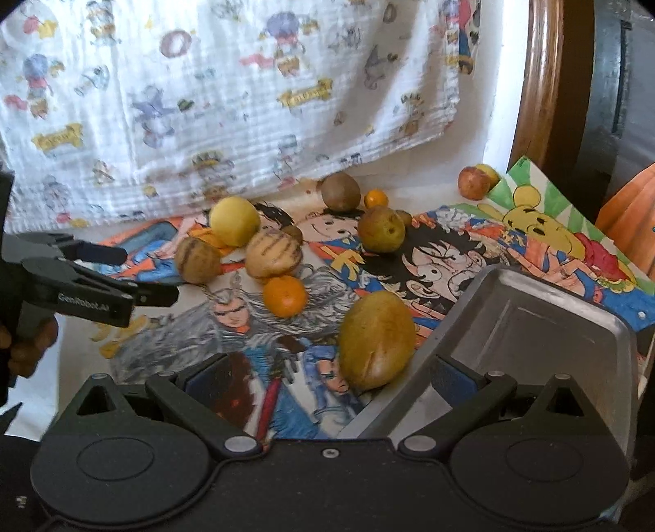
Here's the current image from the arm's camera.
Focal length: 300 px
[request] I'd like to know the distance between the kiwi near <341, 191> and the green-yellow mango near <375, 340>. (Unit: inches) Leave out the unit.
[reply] 10.3
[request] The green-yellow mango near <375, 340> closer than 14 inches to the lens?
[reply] yes
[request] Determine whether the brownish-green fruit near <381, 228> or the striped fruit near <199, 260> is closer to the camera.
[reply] striped fruit
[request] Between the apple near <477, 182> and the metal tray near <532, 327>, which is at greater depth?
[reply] apple
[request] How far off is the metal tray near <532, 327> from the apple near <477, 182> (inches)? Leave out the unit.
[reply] 12.8
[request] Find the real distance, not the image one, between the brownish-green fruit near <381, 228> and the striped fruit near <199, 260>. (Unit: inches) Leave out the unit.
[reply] 7.0
